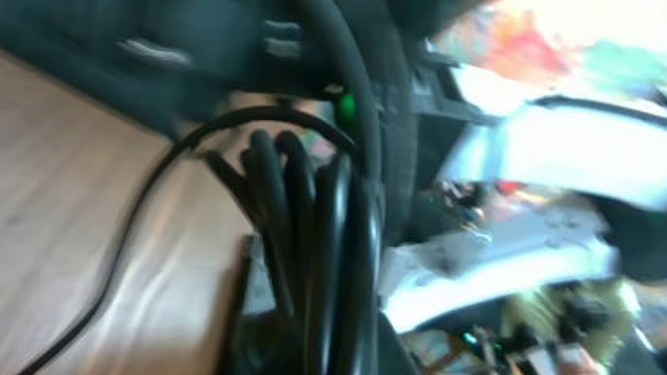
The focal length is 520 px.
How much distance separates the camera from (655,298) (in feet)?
11.02

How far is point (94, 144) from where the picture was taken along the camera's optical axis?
455 mm

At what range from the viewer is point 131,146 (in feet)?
1.64

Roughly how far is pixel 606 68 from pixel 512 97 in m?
2.44

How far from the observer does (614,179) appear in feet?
1.08

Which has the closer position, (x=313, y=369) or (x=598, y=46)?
(x=313, y=369)

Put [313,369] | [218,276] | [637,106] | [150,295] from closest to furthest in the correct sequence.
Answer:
[313,369] → [637,106] → [150,295] → [218,276]

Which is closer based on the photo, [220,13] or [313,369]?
[313,369]

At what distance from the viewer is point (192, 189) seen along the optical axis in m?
0.56

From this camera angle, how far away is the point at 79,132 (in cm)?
44.5

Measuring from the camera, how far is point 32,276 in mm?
358

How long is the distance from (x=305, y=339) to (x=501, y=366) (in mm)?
1720

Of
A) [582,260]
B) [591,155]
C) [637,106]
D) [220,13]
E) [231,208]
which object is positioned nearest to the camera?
[220,13]

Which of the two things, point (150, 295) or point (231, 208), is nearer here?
point (150, 295)

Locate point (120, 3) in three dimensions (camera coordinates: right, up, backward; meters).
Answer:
(-0.058, 0.050, -0.138)

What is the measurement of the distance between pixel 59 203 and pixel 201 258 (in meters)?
0.16

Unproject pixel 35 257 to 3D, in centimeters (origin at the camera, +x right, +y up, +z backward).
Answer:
(-20.9, -4.9, -36.6)

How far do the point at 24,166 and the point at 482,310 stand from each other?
4.886 feet

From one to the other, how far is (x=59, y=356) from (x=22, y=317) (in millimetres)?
37

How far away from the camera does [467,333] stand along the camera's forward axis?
1682mm

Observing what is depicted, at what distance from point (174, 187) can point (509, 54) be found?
2.15 m

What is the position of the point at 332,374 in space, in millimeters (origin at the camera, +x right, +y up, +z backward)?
(0, -25, -72)

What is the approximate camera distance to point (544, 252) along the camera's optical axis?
0.40 meters
